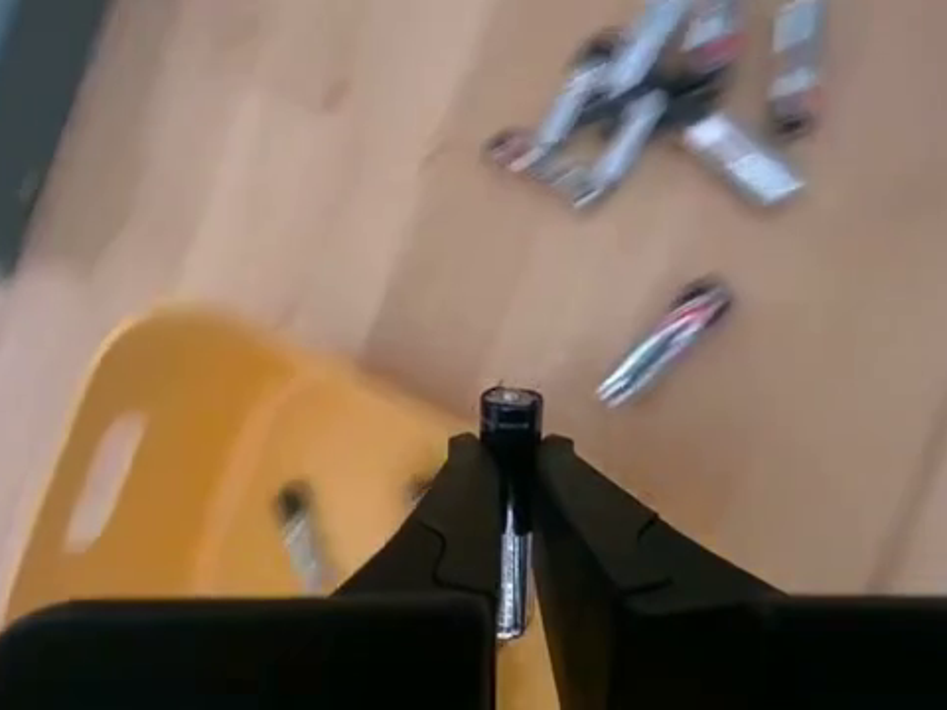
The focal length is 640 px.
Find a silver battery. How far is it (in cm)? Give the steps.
Position in the image: (748, 164)
Opposite edges: (698, 122), (788, 198)
Size in the image = √((788 - 698)² + (198 - 122)²) = 118 px
Physical size ≈ 3.8 cm
Distance from the camera = focal length × physical size / size in the image = 640 × 3.8 / 118 = 20.6 cm
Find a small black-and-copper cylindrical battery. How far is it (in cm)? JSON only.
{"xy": [511, 407], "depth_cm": 10.0}
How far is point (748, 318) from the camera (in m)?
0.213
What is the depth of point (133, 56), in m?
0.279
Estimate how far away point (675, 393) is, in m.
0.218
